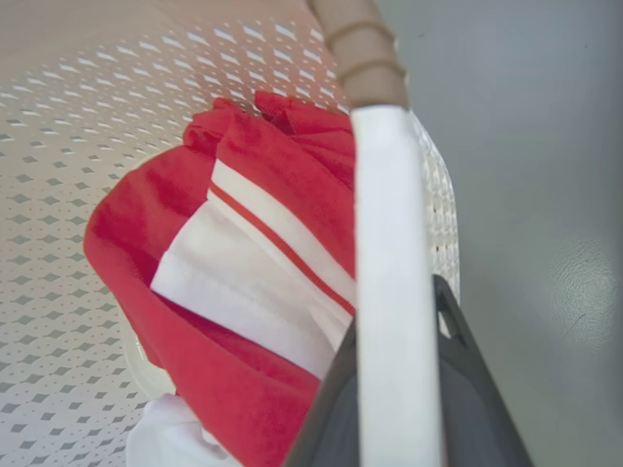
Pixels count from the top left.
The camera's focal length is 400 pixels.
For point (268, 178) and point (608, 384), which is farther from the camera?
Point (608, 384) is further away.
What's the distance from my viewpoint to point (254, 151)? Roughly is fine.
I'd say 190 mm.
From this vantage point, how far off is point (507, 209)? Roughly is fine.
I'd say 309 mm.
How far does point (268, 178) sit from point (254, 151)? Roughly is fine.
Around 17 mm.
